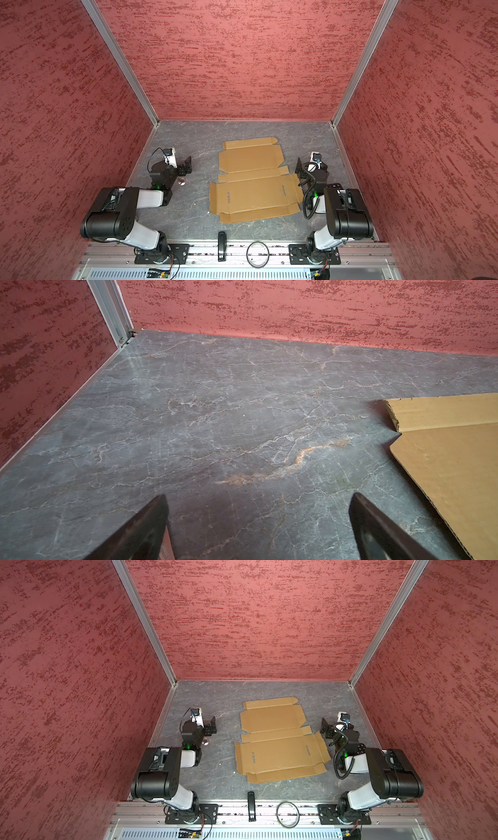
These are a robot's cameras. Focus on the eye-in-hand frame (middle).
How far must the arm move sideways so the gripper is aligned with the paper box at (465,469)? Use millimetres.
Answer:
254 mm to the right.
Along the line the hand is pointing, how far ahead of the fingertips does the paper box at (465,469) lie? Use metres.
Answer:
Roughly 0.102 m.
